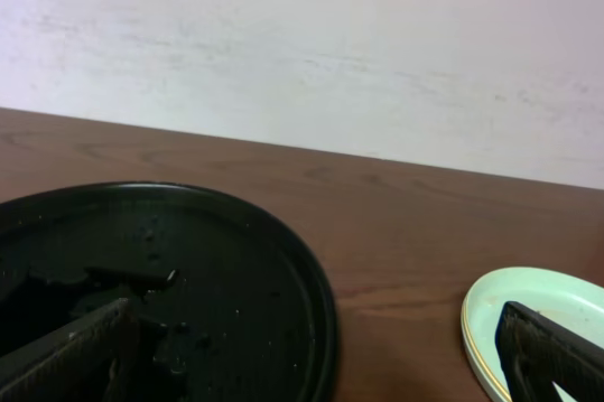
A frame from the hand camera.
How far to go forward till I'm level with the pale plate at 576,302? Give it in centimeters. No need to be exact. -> ~20 centimeters
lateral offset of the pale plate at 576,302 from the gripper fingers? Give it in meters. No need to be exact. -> Right: 0.25 meters
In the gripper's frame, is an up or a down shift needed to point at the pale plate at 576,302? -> Down
